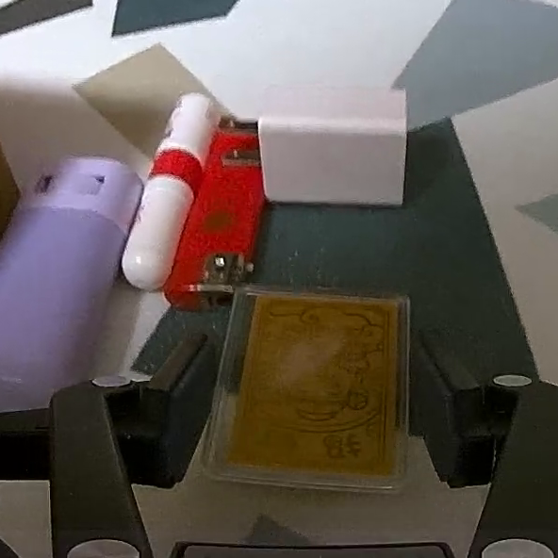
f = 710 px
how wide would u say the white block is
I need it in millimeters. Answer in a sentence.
It measures about 46 mm.
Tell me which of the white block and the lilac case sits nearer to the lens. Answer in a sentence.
It looks like the lilac case is nearer.
